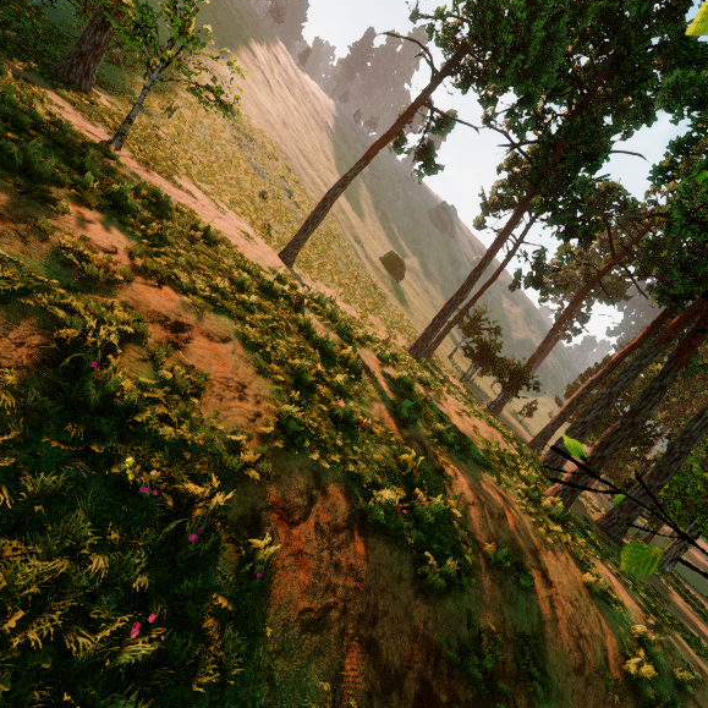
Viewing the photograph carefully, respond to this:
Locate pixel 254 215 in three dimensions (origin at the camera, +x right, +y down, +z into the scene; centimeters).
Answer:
(-571, -800, 2291)

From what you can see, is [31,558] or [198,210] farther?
[198,210]

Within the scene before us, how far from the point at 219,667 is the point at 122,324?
4.04 metres

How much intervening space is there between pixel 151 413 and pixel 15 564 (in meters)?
1.77

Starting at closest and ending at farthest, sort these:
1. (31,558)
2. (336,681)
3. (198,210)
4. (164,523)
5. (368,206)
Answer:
1. (31,558)
2. (164,523)
3. (336,681)
4. (198,210)
5. (368,206)

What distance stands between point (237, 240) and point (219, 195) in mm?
8396

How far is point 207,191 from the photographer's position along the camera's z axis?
1824 cm

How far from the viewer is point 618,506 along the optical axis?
19.0 metres

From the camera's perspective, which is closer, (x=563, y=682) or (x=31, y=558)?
(x=31, y=558)

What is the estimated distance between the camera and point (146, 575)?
3452 mm

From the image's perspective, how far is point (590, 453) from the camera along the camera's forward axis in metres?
12.7

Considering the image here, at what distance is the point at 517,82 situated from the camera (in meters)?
16.7

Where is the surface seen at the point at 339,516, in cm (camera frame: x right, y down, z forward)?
(-21, 238, 570)

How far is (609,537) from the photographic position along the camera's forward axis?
1866cm

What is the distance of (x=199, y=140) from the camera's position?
24.1m

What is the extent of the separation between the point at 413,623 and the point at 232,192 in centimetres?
2296

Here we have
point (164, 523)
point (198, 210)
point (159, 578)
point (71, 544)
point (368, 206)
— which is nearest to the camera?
point (71, 544)

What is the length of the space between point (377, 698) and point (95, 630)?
3.46 m

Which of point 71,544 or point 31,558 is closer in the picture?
point 31,558

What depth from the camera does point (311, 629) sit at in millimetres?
4516

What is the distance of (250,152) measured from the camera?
99.2 feet

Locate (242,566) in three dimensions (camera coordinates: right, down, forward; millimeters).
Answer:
(-1187, 2277, 4197)

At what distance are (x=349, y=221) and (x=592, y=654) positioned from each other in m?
44.2
